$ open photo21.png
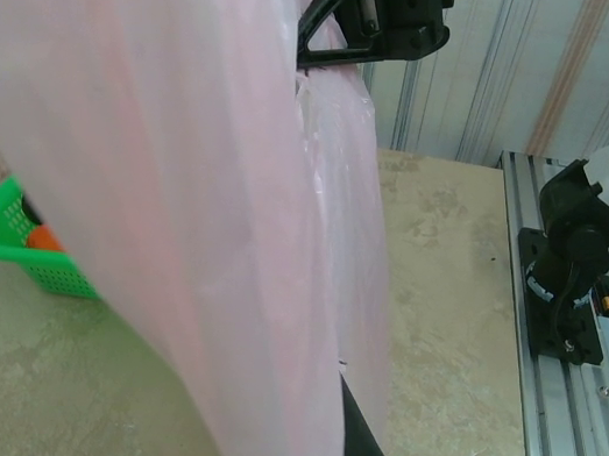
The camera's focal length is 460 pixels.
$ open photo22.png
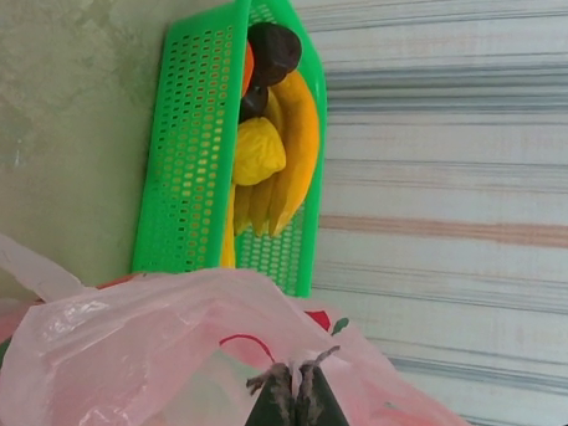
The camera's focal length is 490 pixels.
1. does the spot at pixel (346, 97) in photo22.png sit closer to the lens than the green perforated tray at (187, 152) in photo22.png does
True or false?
False
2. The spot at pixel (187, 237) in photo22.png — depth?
Its depth is about 0.380 m.
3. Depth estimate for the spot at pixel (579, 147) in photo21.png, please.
0.736 m or so.
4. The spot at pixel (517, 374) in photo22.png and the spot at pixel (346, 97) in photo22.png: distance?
Around 0.554 m, point to point.
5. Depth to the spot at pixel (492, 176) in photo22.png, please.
Looks like 0.808 m.
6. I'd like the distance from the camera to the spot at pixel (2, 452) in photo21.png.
That's 0.376 m.
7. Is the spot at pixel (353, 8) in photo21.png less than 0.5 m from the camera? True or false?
True
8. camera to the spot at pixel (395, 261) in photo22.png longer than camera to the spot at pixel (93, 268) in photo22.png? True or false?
True
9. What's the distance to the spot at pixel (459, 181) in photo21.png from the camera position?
Depth: 0.700 m.
